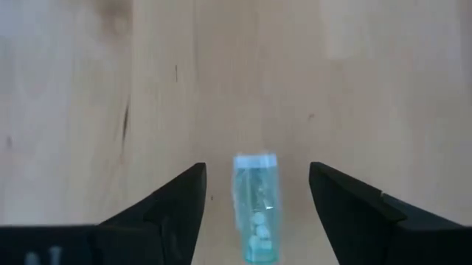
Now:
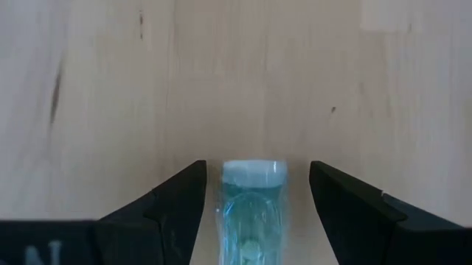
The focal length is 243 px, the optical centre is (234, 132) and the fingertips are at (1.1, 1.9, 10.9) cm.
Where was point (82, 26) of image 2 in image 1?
[140, 74]
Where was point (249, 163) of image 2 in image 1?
[249, 158]
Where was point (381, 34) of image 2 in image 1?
[342, 60]
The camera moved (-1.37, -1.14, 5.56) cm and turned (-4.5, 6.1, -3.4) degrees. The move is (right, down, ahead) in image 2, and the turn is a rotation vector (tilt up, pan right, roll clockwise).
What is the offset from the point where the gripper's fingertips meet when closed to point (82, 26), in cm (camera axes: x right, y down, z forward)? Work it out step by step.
In image 1: (140, 74)
Lens distortion: small
Corrected for the turn = (140, 74) rotated by (4.5, -6.1, 3.4) degrees = (111, 43)
Shift in x = 111 - 82 = 29 px
Pixels from centre = 111 - 234 = -123 px
Depth = (focal length * move right - pixels from centre * move ahead) / shift = (243 * (-1.37) - (-123) * 5.56) / 29 = (-332.91 - (-683.88)) / 29 = 350.97 / 29 = 12.1 cm
Right of the camera = (x - centre x) * depth / focal length = (82 - 234) * 12.1 / 243 = -7.6 cm
Down from the camera = (y - centre y) * depth / focal length = (26 - 132) * 12.1 / 243 = -5.3 cm
Offset = (right, down, depth) - fingertips = (-7.6, -5.3, 12.1) - (1.1, 1.9, 10.9) = (-8.7, -7.2, 1.2) cm
Is that point where the fingertips would close? no
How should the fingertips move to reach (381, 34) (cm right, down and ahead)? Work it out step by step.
In image 1: (342, 60)
Lens distortion: small
Corrected for the turn = (342, 60) rotated by (4.5, -6.1, 3.4) degrees = (319, 48)
Shift in x = 319 - 381 = -62 px
Pixels from centre = 319 - 234 = 85 px
Depth = (focal length * move right - pixels from centre * move ahead) / shift = (243 * (-1.37) - 85 * 5.56) / (-62) = (-332.91 - 472.6) / (-62) = -805.51 / (-62) = 13.0 cm
Right of the camera = (x - centre x) * depth / focal length = (381 - 234) * 13.0 / 243 = 7.9 cm
Down from the camera = (y - centre y) * depth / focal length = (34 - 132) * 13.0 / 243 = -5.2 cm
Offset = (right, down, depth) - fingertips = (7.9, -5.2, 13.0) - (1.1, 1.9, 10.9) = (6.8, -7.1, 2.1) cm
Is that point where the fingertips would close? no
